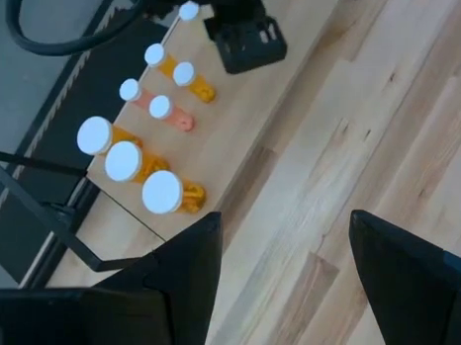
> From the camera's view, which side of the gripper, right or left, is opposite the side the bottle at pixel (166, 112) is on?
Right
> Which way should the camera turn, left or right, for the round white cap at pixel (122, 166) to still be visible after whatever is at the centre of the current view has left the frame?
Left
